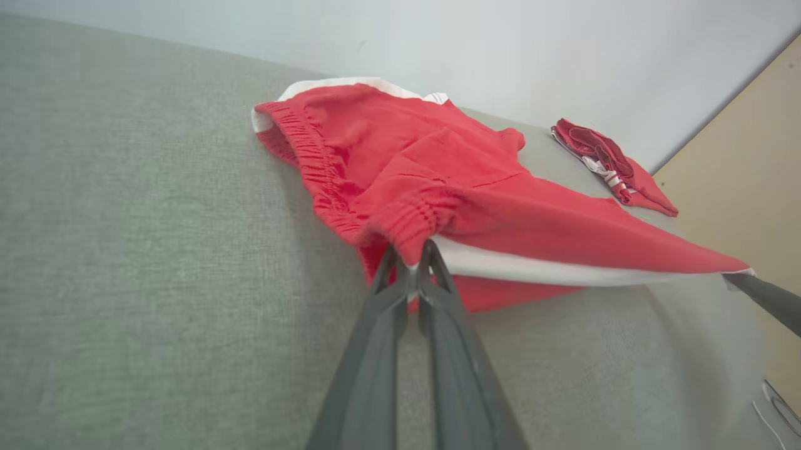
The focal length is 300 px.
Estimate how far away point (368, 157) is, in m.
0.203
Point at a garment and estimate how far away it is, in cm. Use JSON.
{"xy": [632, 185], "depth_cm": 41.8}
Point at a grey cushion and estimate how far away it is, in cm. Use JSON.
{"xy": [182, 282], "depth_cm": 13.5}
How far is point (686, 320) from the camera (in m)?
0.289
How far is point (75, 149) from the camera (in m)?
0.156
